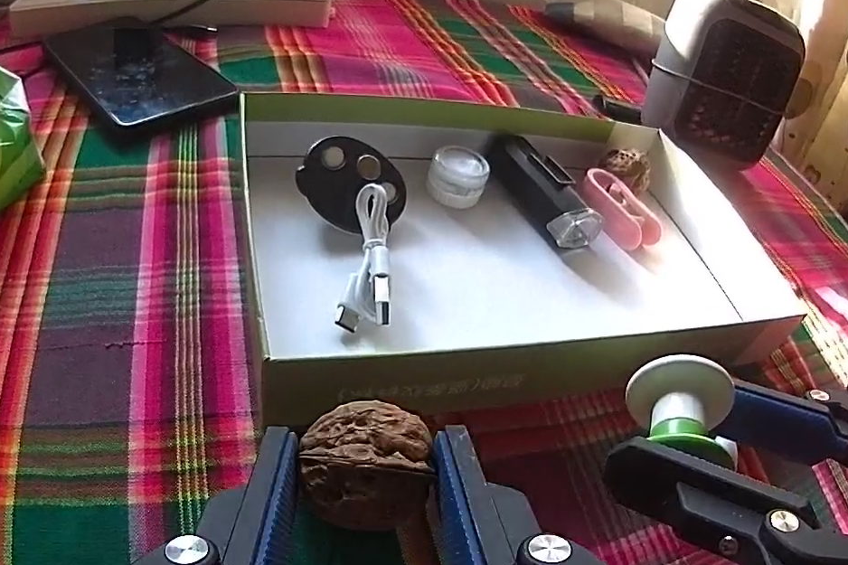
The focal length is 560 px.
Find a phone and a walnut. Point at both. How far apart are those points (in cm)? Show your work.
Phone: pixel (141, 84), depth ~ 27.8 cm
Walnut: pixel (367, 475), depth ~ 10.9 cm
Gap in the image plane ~ 20.1 cm
Depth gap = 27.8 - 10.9 = 16.9 cm
Distance = sqrt(gap in the image plane**2 + depth gap**2) = sqrt(20.1**2 + 16.9**2) = 26.3 cm
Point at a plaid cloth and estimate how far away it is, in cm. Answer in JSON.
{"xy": [46, 410], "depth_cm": 15.6}
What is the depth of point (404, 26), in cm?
42.4
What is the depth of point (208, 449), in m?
0.159
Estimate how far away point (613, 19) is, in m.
0.474
